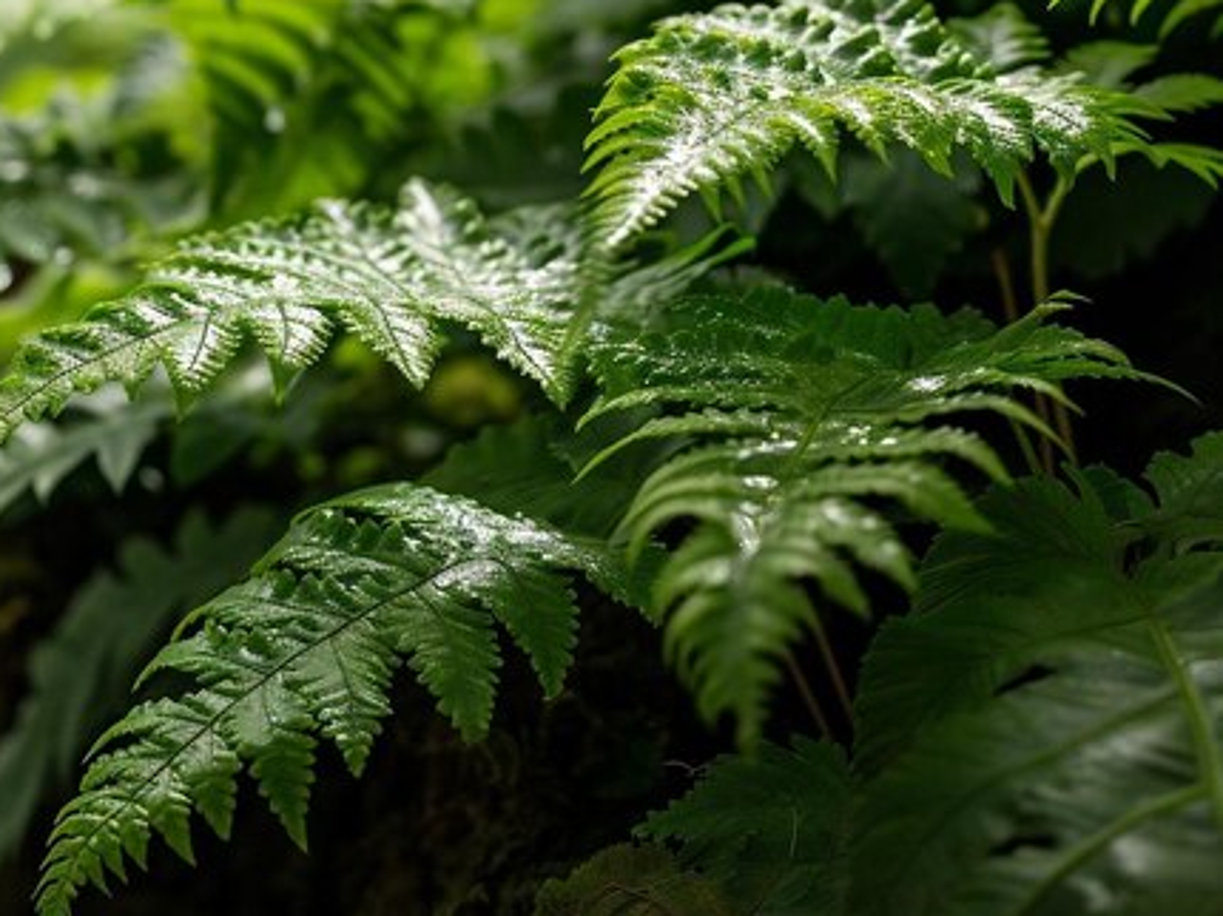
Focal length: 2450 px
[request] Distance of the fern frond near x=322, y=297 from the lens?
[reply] approximately 56.8 cm
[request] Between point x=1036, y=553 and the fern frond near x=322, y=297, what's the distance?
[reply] approximately 16.9 cm
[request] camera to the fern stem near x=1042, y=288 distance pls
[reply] approximately 61.6 cm
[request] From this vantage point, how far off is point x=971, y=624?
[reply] approximately 51.2 cm
